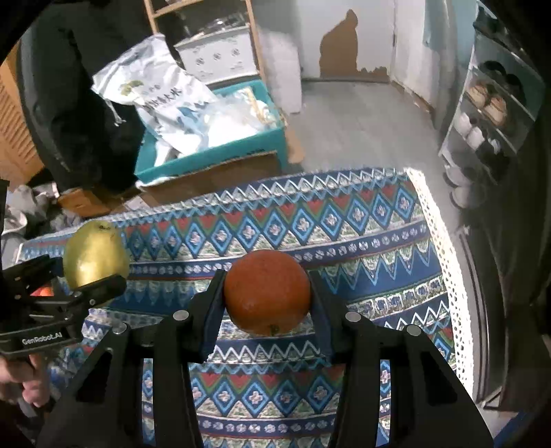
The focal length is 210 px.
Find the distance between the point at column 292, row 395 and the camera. 17.3 centimetres
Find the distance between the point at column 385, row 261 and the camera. 22.6 centimetres
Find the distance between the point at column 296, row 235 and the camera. 26.7 centimetres
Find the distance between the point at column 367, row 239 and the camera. 24.5 centimetres
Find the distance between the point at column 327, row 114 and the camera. 100.7 centimetres
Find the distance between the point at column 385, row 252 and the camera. 23.1 centimetres
